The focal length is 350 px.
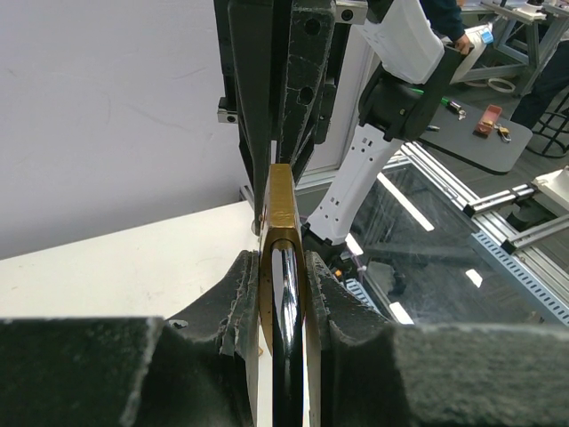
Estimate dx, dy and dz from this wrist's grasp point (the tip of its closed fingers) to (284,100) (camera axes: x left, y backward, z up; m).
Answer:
(0.001, -0.039, 0.081)

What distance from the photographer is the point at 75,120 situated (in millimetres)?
593

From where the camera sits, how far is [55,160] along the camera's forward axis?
24.62 inches

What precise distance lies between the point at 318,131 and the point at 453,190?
0.810 m

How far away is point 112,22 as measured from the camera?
52.0cm

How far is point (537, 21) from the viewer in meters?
2.337

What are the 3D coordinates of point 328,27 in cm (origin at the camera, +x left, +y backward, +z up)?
(-2.1, -16.9, 9.3)

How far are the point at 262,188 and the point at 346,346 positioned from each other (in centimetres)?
16.1

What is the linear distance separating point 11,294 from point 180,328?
73.7 centimetres

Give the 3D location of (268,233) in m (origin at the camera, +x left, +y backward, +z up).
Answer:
(0.005, -0.112, -0.005)

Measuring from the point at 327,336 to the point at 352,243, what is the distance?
0.722 metres

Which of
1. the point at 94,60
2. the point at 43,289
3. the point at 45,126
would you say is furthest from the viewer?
the point at 43,289

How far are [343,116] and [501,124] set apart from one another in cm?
73.3

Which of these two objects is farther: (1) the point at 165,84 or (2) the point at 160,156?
(2) the point at 160,156

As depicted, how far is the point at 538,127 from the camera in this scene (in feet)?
8.917

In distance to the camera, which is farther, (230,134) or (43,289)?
(230,134)

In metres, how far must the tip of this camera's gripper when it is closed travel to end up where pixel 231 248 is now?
0.598

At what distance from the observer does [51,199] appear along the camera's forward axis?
0.672 meters

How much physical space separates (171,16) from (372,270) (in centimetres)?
59.1

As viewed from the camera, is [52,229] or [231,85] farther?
[52,229]

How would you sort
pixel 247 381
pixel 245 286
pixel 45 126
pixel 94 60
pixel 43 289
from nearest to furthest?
pixel 247 381 → pixel 245 286 → pixel 94 60 → pixel 45 126 → pixel 43 289

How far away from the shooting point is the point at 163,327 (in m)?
0.038

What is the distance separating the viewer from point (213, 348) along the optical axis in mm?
48

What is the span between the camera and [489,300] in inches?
27.73

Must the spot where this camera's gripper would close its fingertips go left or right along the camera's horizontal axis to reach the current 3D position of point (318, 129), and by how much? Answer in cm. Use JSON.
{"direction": "right", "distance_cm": 2.3}

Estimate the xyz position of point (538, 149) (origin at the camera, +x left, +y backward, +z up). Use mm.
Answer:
(-1917, -2607, 507)

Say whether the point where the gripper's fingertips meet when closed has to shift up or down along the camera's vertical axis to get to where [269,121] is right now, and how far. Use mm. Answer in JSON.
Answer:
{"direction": "up", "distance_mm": 71}
